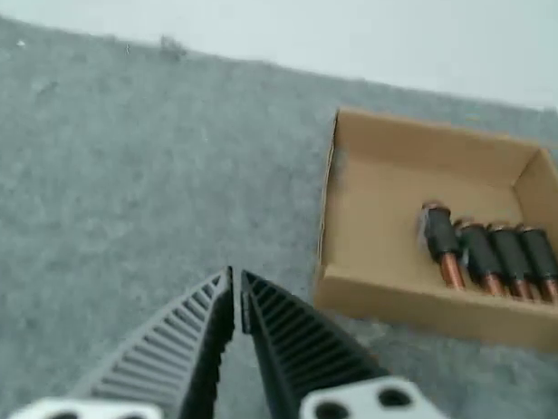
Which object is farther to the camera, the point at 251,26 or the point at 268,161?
the point at 251,26

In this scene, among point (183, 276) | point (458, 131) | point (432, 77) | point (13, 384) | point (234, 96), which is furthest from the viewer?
point (432, 77)

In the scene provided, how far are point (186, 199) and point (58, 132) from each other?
12.6 centimetres

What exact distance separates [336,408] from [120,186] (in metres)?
0.250

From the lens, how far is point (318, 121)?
1.200 ft

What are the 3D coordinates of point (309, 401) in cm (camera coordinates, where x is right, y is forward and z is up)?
(0.5, 7.0, -3.3)

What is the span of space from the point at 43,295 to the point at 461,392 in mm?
221

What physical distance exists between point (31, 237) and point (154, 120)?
0.458 feet

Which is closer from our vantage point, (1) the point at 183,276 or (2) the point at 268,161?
(1) the point at 183,276

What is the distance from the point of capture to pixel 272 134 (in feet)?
1.126

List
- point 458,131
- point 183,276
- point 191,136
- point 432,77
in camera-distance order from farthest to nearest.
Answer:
point 432,77 > point 191,136 > point 458,131 > point 183,276

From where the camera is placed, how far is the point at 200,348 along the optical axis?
8.8cm

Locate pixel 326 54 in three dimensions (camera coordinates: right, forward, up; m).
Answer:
(0.048, 0.415, 0.156)

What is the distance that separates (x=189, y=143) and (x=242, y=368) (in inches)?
7.33

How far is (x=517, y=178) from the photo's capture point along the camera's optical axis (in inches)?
12.36

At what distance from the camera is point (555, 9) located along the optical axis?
35.8 cm

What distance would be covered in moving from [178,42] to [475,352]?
1.272ft

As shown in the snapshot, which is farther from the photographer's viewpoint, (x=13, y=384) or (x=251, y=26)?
(x=251, y=26)

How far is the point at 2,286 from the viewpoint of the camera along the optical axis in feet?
0.721

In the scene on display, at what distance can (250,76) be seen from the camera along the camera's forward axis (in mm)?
406

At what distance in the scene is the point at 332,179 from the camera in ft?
0.986

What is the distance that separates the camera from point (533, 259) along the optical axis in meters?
0.250

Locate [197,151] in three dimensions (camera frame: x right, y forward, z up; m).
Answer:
(-0.064, 0.318, 0.045)
